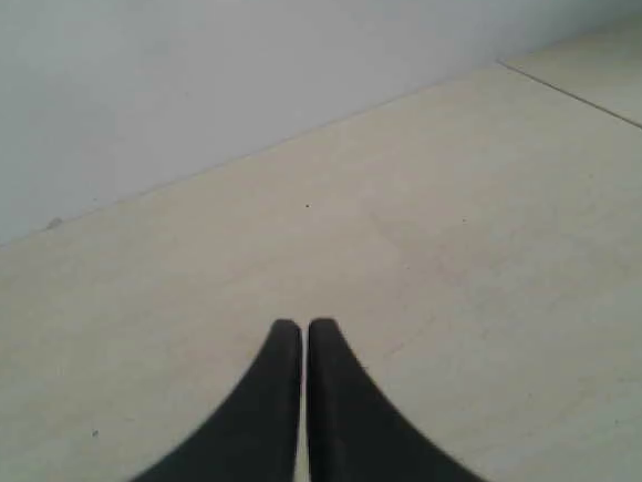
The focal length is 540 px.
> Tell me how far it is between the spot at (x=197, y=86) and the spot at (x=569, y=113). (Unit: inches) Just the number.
15.4
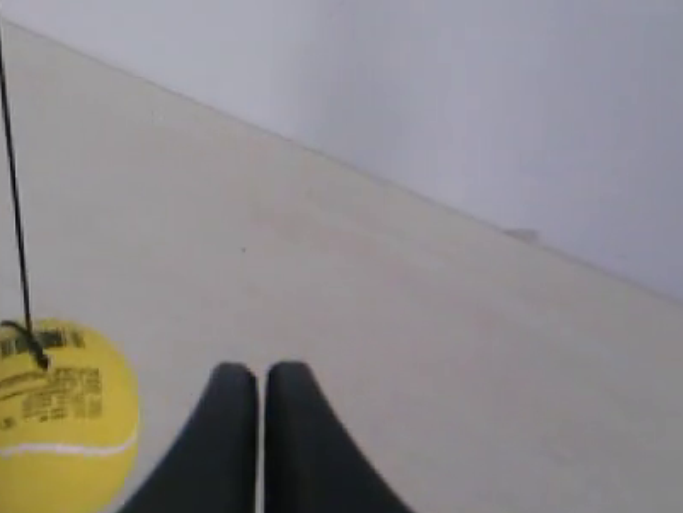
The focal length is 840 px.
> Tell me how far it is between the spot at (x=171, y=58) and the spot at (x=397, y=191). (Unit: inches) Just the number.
9.2
